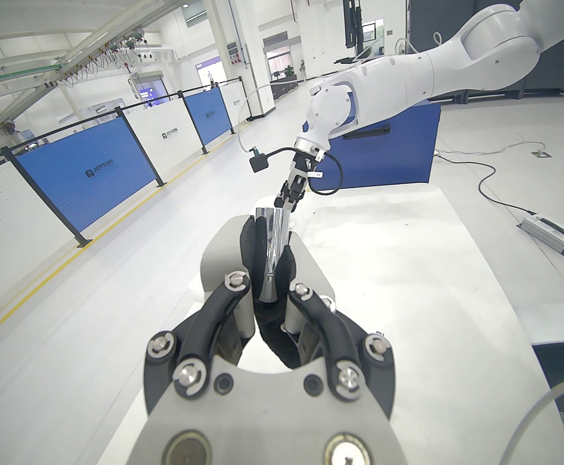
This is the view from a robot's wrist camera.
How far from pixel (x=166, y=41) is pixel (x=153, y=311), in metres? 7.66
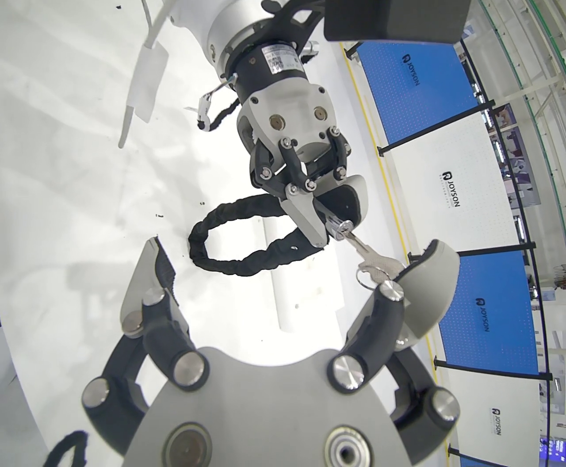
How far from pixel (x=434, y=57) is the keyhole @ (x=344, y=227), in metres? 3.73
